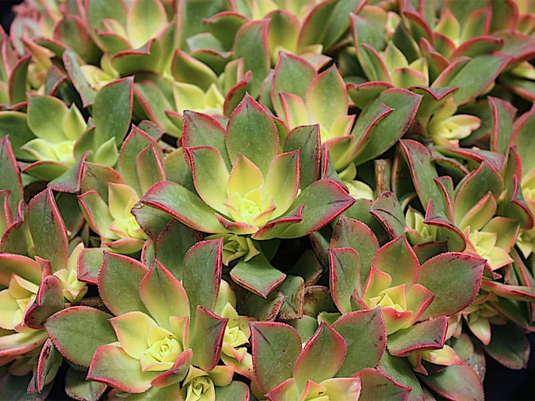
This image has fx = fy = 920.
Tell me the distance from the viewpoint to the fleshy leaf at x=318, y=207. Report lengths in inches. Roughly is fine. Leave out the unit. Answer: 22
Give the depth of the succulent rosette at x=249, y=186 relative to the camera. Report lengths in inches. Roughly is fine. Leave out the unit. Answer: 23
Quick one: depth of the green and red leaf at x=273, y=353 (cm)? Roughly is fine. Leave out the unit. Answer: 52
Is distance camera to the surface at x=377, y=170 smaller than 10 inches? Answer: nope
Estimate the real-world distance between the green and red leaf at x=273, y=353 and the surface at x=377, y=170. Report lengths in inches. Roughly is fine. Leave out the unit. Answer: 6
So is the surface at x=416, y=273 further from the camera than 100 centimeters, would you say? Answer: nope
